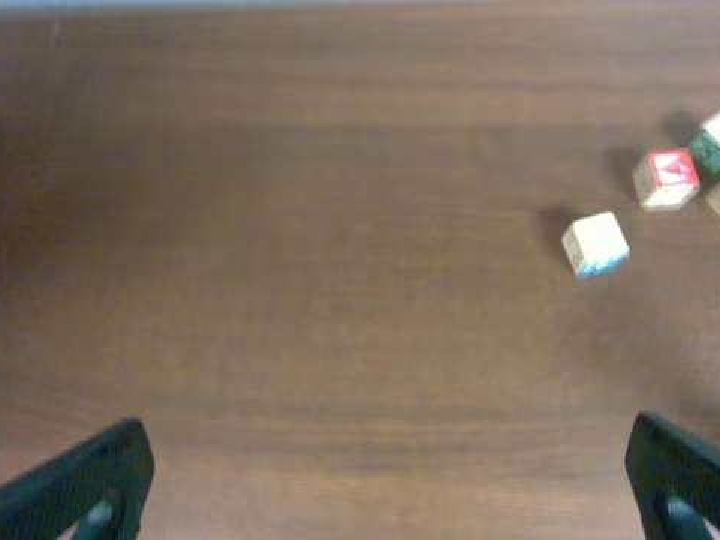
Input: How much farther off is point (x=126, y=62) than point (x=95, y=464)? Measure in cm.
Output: 39.6
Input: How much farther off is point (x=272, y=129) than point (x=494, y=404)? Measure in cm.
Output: 10.0
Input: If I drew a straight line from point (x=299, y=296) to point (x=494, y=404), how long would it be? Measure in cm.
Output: 16.2
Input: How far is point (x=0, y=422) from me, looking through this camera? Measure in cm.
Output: 37.1
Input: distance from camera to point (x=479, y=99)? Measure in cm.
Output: 41.1
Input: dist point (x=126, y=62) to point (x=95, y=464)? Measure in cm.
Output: 49.0
